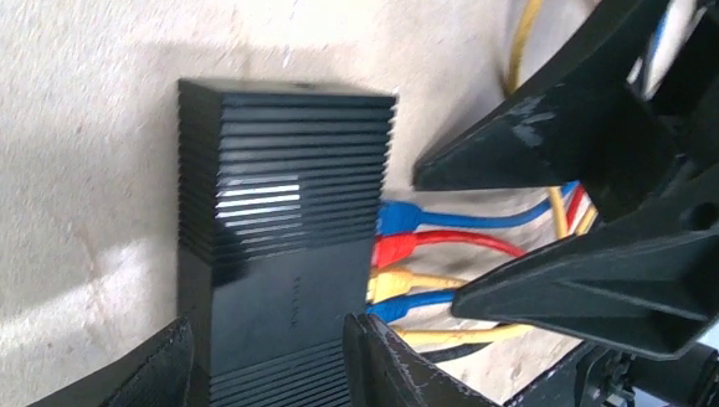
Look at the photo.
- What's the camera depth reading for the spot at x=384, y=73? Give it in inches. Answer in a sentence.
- From the viewpoint of this photo, the spot at x=384, y=73 is 8.5 inches away.
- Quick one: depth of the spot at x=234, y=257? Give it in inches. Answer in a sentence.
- The range from the camera to the spot at x=234, y=257 is 6.1 inches.
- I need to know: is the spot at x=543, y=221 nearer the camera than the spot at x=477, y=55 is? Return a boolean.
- false
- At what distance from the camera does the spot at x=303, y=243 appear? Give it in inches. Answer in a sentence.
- The distance from the camera to the spot at x=303, y=243 is 6.7 inches.
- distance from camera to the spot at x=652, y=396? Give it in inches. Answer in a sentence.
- The spot at x=652, y=396 has a depth from the camera of 20.3 inches.
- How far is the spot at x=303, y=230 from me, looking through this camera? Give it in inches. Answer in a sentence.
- The spot at x=303, y=230 lies at roughly 6.6 inches from the camera.
